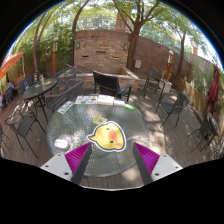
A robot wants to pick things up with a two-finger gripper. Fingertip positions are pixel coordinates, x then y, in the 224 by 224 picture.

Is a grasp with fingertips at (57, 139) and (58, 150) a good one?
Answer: Yes

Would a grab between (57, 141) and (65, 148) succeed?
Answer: No

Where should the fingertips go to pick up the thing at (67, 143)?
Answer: [[59, 149], [62, 139]]

